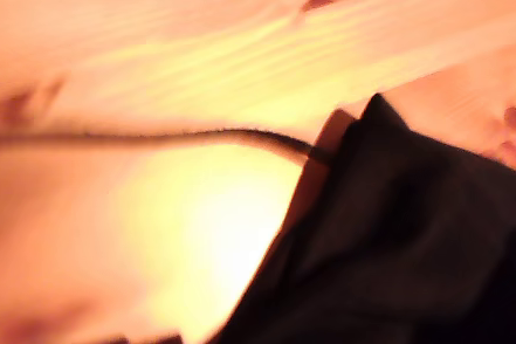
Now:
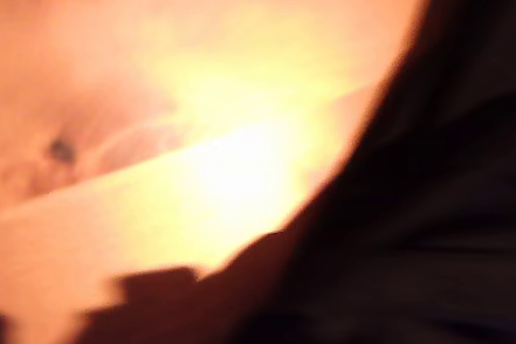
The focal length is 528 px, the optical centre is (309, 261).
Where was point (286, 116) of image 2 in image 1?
[141, 310]
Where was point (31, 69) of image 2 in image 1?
out of view
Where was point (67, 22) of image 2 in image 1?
out of view
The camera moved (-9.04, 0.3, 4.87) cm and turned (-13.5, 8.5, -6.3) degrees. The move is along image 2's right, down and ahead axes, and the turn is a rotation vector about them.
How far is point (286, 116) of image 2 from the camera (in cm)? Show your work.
Same point in image 1: (141, 310)
Lens distortion: small
With the camera's turn undone = (141, 310) rotated by (13.5, -8.5, 6.3) degrees = (50, 159)
Shift in x = 50 − 286 = -236 px
Pixels from centre = 50 − 309 = -259 px
Depth = (focal length × move right − pixels from centre × move ahead) ÷ shift = (528 × (-9.04) − (-259) × 4.87) ÷ (-236) = (-4773.12 − (-1261.33)) ÷ (-236) = -3511.79 ÷ (-236) = 14.9 cm
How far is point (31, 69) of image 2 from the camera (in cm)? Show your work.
Same point in image 1: out of view, so can't triangulate
Depth ≈ 12.0 cm
